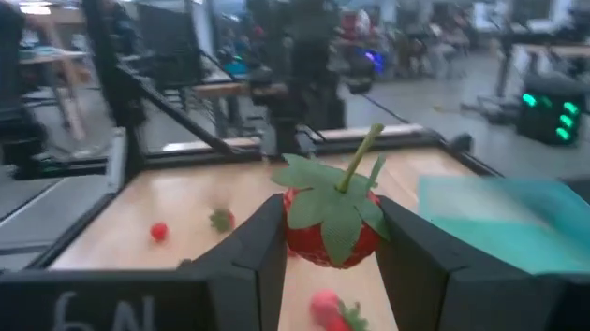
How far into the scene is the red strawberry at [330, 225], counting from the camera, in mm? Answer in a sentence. From where the picture was taken, the red strawberry at [330, 225] is about 87 millimeters away.
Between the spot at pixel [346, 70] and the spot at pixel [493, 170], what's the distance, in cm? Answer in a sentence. Taking depth into account, the spot at pixel [346, 70] and the spot at pixel [493, 170] are 36.7 centimeters apart.
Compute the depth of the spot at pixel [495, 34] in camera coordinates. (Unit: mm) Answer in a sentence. The camera is separated from the spot at pixel [495, 34] by 3987 millimeters.
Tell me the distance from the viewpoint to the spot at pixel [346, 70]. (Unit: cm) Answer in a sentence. The spot at pixel [346, 70] sits 43.5 centimeters from the camera.
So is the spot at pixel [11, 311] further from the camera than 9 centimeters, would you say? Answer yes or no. no
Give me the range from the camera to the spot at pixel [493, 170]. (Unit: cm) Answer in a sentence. The spot at pixel [493, 170] is at a depth of 57.5 centimeters.
